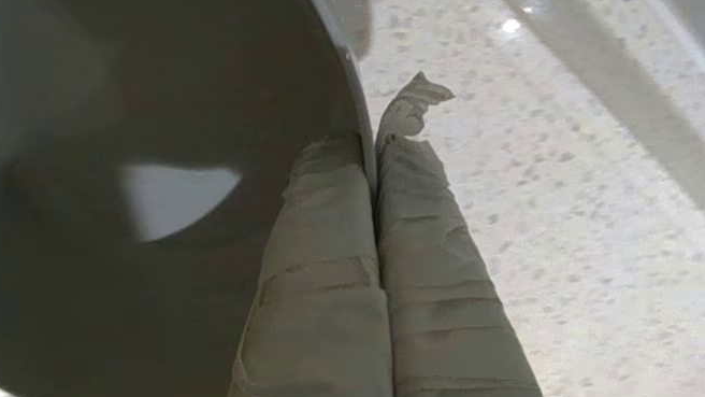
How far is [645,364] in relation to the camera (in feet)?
1.004

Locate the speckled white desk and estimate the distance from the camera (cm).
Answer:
[573,261], 27.5 cm

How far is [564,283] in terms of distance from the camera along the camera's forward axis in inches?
10.91

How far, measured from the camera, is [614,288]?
0.934 feet

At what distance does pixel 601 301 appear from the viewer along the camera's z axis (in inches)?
11.25

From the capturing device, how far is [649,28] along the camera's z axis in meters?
0.203

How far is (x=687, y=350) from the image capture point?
310mm

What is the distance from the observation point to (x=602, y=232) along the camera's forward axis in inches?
10.77

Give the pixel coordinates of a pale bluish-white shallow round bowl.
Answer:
(36, 132)

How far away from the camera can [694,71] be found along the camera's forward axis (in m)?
0.211
